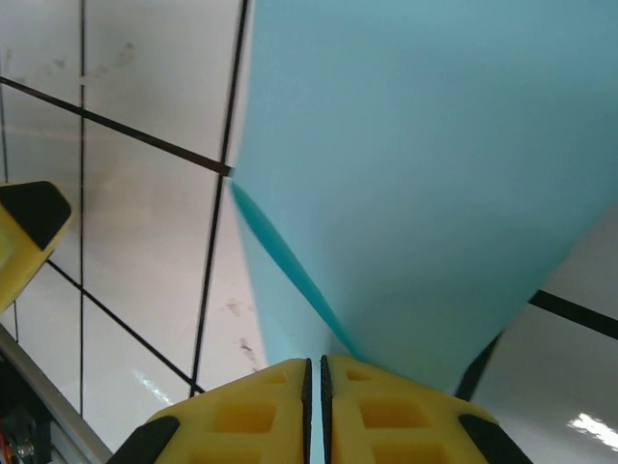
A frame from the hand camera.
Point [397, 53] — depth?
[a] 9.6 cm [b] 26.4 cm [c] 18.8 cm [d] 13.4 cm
a
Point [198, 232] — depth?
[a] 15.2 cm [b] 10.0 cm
a
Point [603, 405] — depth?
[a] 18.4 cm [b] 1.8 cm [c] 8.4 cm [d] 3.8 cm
c
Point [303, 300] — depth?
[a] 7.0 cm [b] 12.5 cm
b
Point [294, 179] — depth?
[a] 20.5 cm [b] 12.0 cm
b
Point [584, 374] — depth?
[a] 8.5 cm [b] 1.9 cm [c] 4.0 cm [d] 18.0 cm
a
